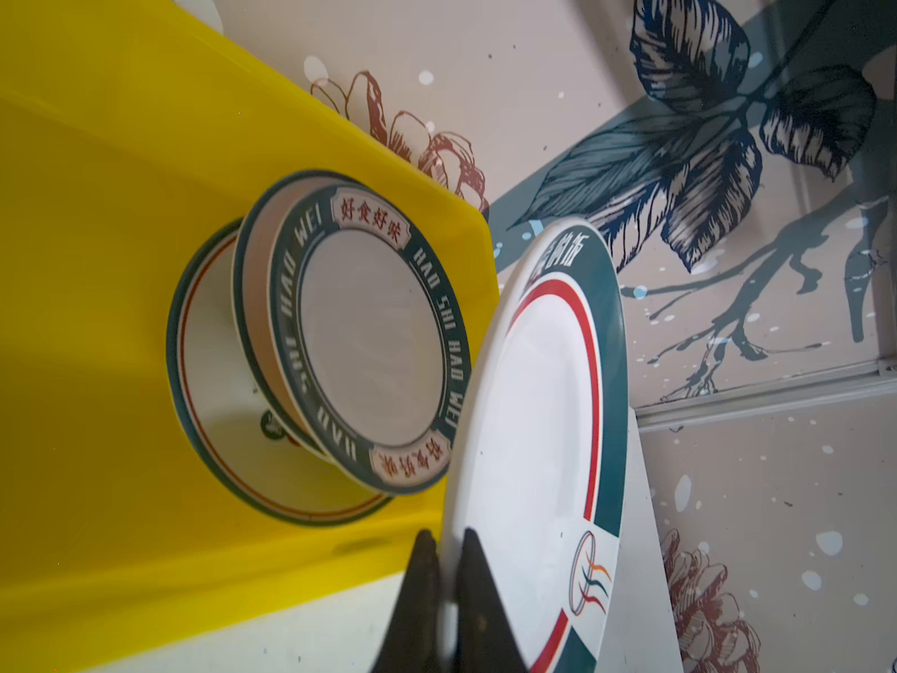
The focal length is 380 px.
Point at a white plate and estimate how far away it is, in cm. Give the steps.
Pixel: (267, 470)
Endpoints: (183, 275), (320, 525)
Span in the image = √((320 − 183)² + (525 − 275)²) = 285 px
Physical span ≈ 14.8 cm
Depth = focal length × physical span ÷ span in the image = 380 × 14.8 ÷ 285 = 19.7 cm
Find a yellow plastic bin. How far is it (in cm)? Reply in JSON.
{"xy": [102, 130], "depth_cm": 21.6}
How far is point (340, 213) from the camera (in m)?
0.229
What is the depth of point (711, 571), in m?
0.674
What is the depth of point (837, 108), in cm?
30.8
